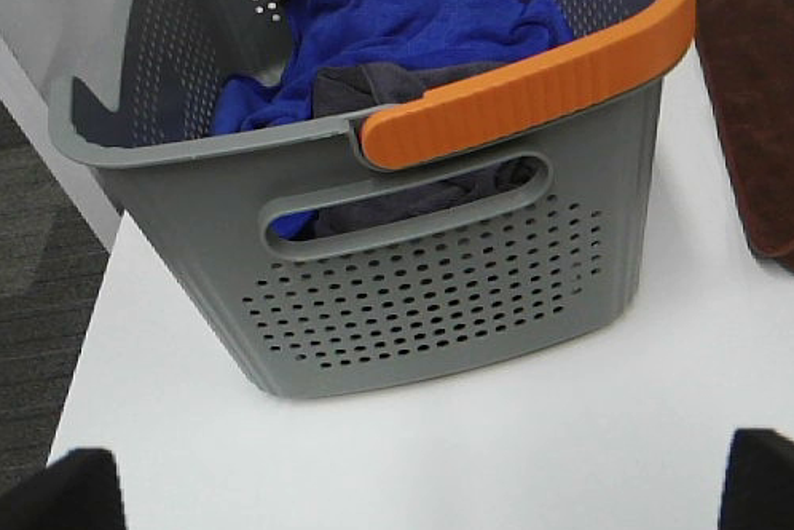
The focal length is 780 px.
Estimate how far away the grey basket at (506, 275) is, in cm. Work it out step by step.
True span ≈ 28.9 cm
Edge pixels: (71, 78), (628, 299)
Apparent span = √((628 − 71)² + (299 − 78)²) = 599 px
Distance = focal length × true span ÷ apparent span = 780 × 28.9 ÷ 599 = 37.6 cm
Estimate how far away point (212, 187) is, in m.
0.302
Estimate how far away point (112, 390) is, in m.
0.473
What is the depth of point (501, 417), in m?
0.413
